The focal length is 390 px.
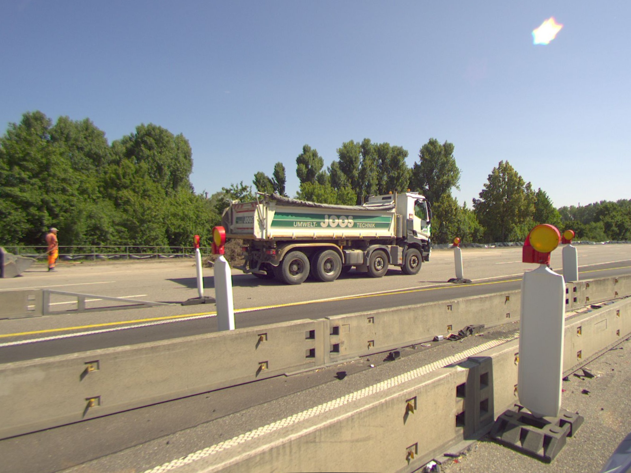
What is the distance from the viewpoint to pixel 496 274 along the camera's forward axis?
52.2ft

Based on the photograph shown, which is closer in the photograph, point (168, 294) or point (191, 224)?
point (168, 294)

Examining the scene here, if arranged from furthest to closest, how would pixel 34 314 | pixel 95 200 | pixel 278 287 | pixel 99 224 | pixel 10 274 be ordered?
pixel 95 200
pixel 99 224
pixel 10 274
pixel 278 287
pixel 34 314

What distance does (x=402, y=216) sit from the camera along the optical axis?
15599mm

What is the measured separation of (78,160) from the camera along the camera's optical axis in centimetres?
5318

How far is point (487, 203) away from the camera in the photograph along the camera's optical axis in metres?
56.9

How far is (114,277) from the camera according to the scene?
571 inches

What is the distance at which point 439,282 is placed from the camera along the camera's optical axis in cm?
1328

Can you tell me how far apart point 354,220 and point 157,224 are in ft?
74.1

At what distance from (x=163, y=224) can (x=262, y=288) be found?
75.5 ft

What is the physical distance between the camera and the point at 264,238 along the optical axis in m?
11.9

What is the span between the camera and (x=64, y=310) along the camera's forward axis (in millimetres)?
8126

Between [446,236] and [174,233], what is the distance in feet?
104

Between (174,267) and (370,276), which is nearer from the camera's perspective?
(370,276)

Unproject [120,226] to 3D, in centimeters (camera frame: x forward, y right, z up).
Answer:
(2863, -1383, 73)

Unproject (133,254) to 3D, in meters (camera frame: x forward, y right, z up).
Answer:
(28.03, -12.68, -1.17)

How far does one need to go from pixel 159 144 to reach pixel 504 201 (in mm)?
49684

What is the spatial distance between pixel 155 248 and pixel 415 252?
20858 mm

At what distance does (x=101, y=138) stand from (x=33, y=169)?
107ft

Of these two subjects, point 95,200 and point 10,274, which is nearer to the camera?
point 10,274

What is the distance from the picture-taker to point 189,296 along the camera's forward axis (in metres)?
10.3

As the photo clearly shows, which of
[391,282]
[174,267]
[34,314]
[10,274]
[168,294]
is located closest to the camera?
[34,314]

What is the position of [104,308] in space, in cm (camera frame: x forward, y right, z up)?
(846, -441, -145)
